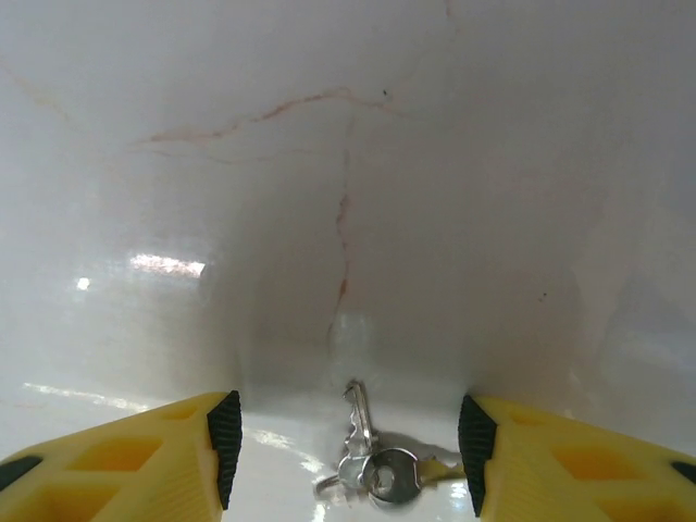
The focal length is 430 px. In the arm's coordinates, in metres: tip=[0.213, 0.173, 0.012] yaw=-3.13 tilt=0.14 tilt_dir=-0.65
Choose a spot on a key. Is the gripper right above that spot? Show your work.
Key: at (375, 462)
Spot straight below the gripper: (352, 408)
Error right in the image ≈ 0.005 m
Error up in the image ≈ -0.014 m
Image right, in the arm's axes = (cos(yaw), sin(yaw)) = (cos(-3.13), sin(-3.13)) = (-1.000, -0.012)
Image up, in the arm's axes = (-sin(yaw), cos(yaw)) = (0.012, -1.000)
Move = error right × image right + error up × image up = 0.005 × (-1.000, -0.012) + (-0.014) × (0.012, -1.000) = (-0.005, 0.014) m
Target = tip + move = (0.213, 0.173) + (-0.005, 0.014) = (0.208, 0.187) m
Distance to move = √((-0.005)² + 0.014²) = 0.015 m
Lined up (within 0.02 m)? 0.015 < 0.02, so yes
